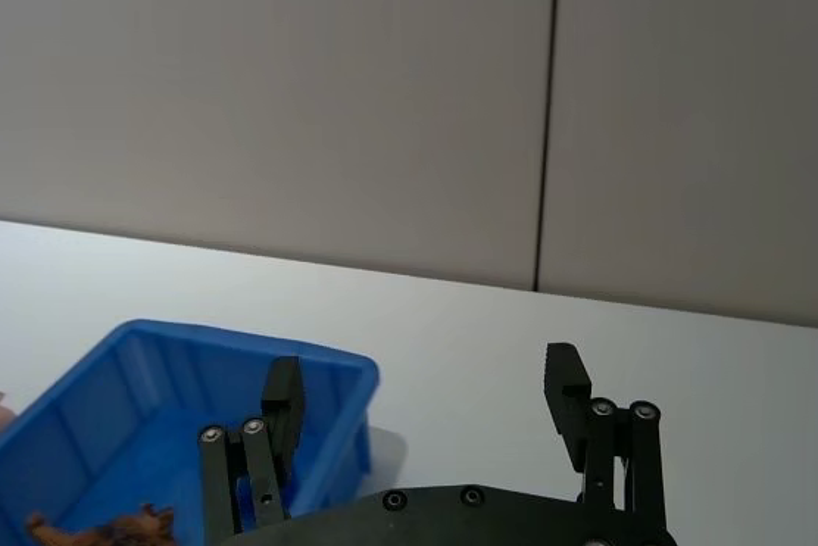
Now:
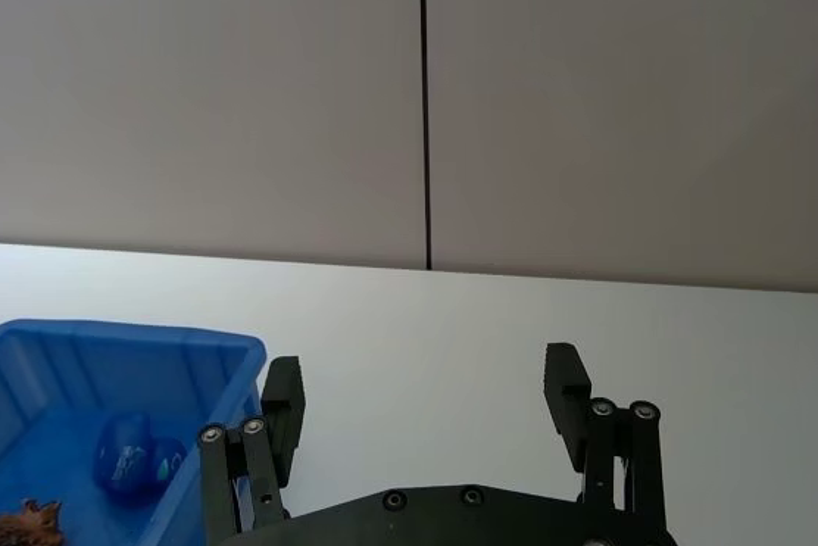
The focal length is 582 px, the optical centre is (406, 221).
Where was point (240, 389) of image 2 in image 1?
[355, 412]
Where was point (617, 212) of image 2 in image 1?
[754, 244]
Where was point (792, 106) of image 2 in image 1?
out of view
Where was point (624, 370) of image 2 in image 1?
[761, 422]
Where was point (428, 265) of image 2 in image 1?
[535, 287]
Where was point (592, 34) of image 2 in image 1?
[743, 49]
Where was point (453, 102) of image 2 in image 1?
[579, 118]
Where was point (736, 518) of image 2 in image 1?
out of view
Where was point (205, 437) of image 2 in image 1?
on the gripper
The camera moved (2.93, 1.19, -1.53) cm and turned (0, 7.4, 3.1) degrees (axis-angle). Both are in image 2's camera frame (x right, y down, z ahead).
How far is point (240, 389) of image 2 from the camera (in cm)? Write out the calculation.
Same point in image 1: (355, 412)
Lens distortion: small
Without the rotation = (355, 412) rotated by (0, -7.4, -3.1) degrees = (289, 420)
Disparity in x = 289 - 240 = 49 px
Pixels from centre = 289 - 406 = -117 px
Depth = (focal length * move right - pixels from centre * move ahead) / disparity = (582 * 2.93 - (-117) * (-1.53)) / 49 = (1705.26 - 179.01) / 49 = 1526.25 / 49 = 31.1 cm
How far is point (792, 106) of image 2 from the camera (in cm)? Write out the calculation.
Same point in image 1: out of view, so can't triangulate
Depth by eye ~ 41.4 cm
